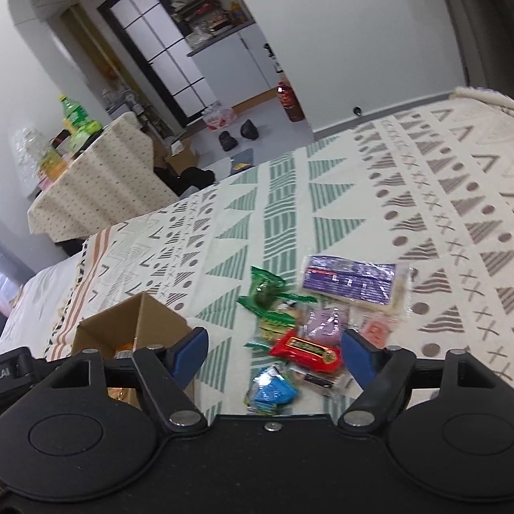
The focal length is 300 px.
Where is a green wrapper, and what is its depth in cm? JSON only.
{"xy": [264, 293], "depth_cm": 34.7}
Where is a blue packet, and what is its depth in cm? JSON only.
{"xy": [273, 390], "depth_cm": 25.4}
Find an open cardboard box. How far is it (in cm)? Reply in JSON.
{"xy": [154, 322], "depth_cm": 30.6}
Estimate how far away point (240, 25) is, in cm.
192.6
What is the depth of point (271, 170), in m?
0.582
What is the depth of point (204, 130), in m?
2.653
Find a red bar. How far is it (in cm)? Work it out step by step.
Location: (304, 351)
Opposite edges: (302, 367), (311, 341)
Size in pixels = √((311 − 302)² + (367 − 341)²) = 28 px
Actual size ≈ 2.5 cm
Depth = focal length × actual size ÷ size in pixels = 300 × 2.5 ÷ 28 = 26.8 cm
